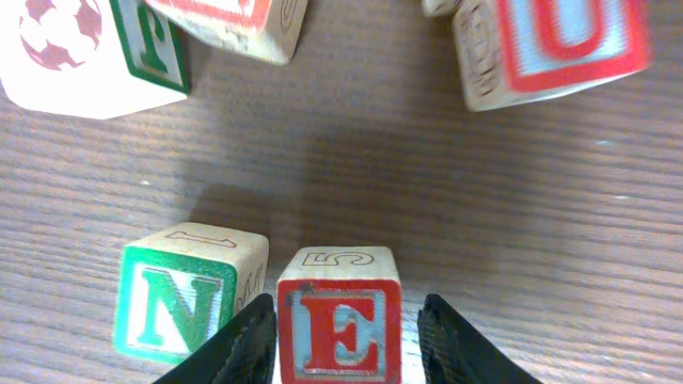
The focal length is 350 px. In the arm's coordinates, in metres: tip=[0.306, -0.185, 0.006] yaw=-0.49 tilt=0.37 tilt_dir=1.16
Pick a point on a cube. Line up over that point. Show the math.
Cube: at (337, 283)
Going straight down, the gripper lands at: (340, 315)
Offset right in the image ≈ 0.000 m
Offset up in the image ≈ 0.013 m
Image right, in the arm's axes = (cos(yaw), sin(yaw)) = (cos(-0.49), sin(-0.49)) = (0.882, -0.471)
Image up, in the arm's axes = (-sin(yaw), cos(yaw)) = (0.471, 0.882)
Move = offset right × image right + offset up × image up = 0.000 × (0.882, -0.471) + 0.013 × (0.471, 0.882) = (0.006, 0.011) m
Goal = tip + move = (0.306, -0.185) + (0.006, 0.011) = (0.312, -0.174) m
Distance to move = √(0.006² + 0.011²) = 0.013 m
Lined up to begin with (within 0.02 m)? 0.013 < 0.02, so yes
